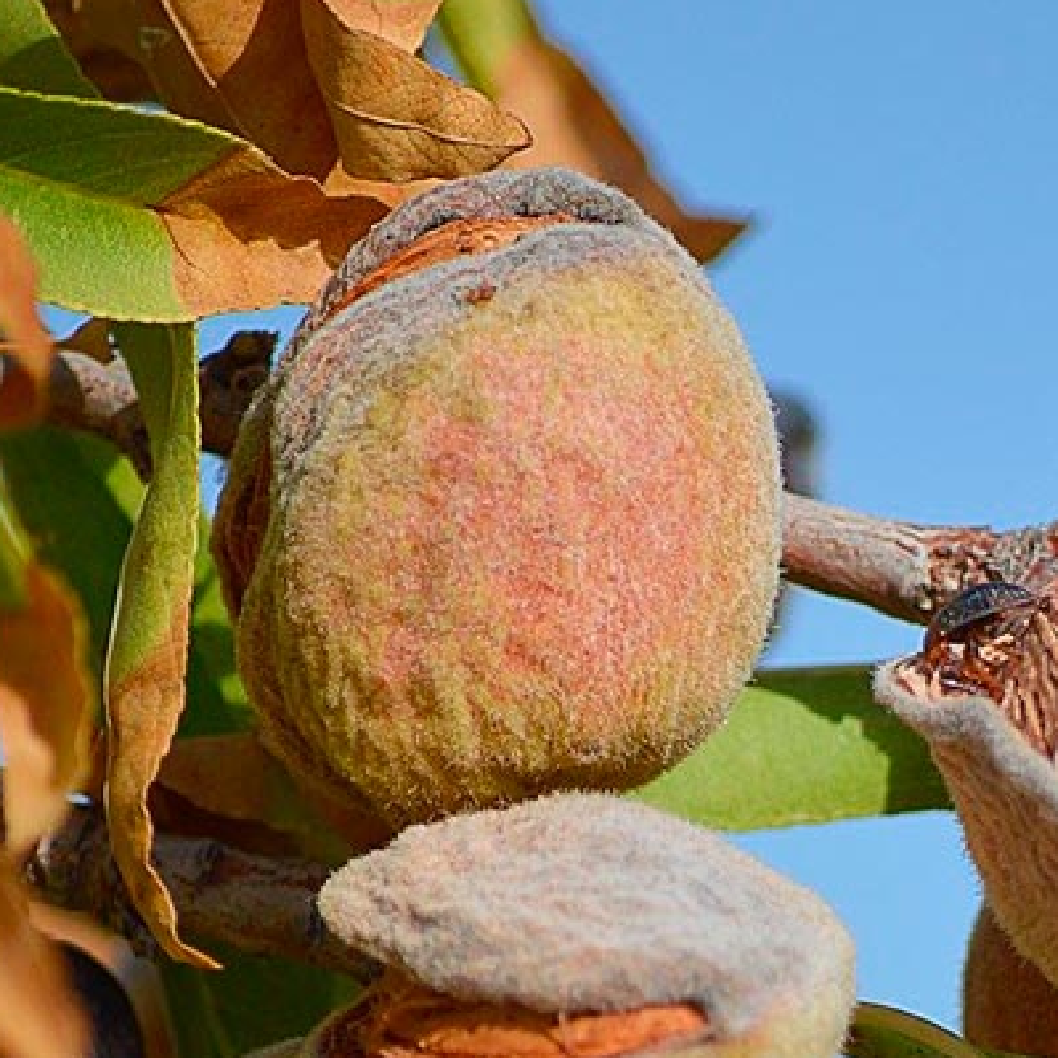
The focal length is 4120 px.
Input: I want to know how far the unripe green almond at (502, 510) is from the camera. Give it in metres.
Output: roughly 0.228 metres
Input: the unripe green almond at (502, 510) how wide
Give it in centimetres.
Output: roughly 3.1 centimetres
